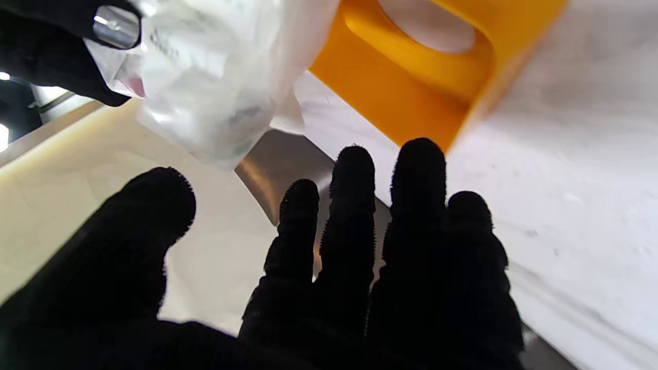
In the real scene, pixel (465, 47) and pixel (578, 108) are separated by 0.075 m, point to point.
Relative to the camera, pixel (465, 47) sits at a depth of 0.183 m.
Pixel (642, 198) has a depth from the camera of 0.158 m.
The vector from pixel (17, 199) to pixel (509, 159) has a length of 0.971 m.
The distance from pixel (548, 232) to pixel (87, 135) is 0.994 m.
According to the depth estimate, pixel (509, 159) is 0.218 m from the camera.
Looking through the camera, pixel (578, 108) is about 0.155 m away.
